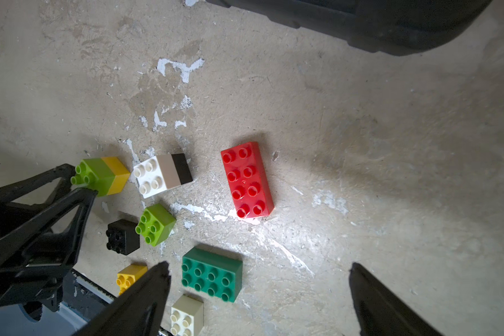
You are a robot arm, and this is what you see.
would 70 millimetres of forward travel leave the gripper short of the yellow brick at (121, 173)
Yes
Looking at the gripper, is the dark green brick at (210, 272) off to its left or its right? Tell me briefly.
Easy: left.
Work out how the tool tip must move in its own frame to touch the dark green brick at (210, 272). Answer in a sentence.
Shift 46 millimetres to the left, 85 millimetres down and 63 millimetres forward.
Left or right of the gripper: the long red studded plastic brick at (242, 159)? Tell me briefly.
From what I can see, left.
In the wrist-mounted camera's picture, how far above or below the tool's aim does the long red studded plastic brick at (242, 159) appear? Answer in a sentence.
I'd say 19 millimetres up.
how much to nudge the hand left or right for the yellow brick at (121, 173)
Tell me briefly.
Something like 168 millimetres to the left.
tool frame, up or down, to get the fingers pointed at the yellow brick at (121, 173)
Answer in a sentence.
In the tool frame, the vertical direction toward the yellow brick at (121, 173) is down.
